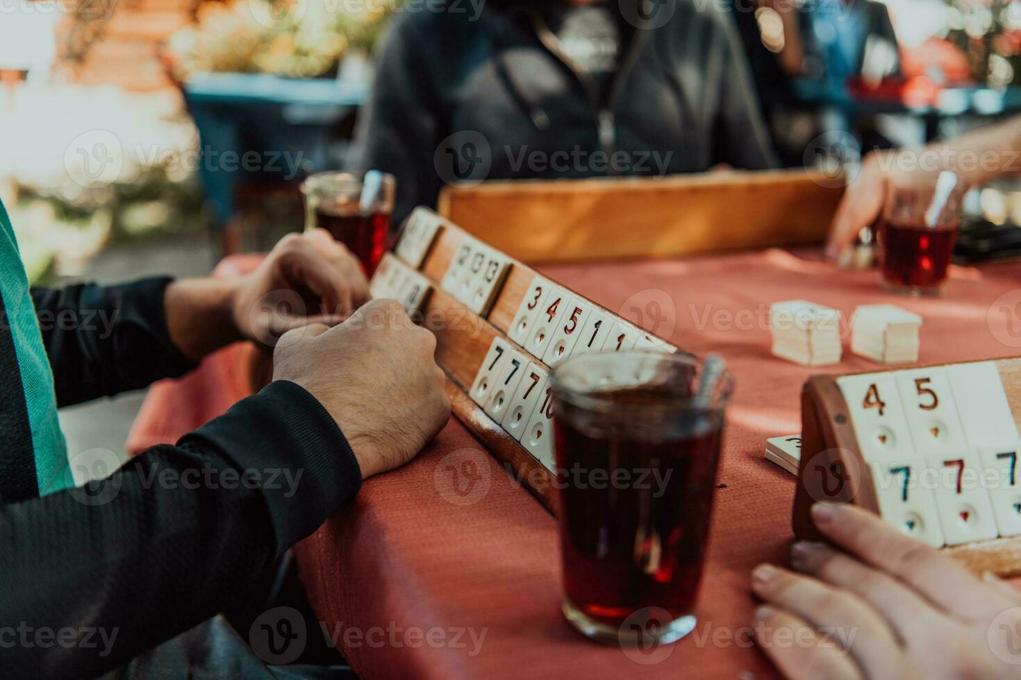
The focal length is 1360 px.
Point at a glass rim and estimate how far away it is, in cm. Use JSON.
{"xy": [639, 356], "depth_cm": 61.7}
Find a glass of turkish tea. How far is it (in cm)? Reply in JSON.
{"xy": [635, 488], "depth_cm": 58.1}
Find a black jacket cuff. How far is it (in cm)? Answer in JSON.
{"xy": [287, 456], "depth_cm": 66.7}
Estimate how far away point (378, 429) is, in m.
0.709
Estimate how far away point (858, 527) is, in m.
0.602
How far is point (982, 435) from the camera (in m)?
0.646
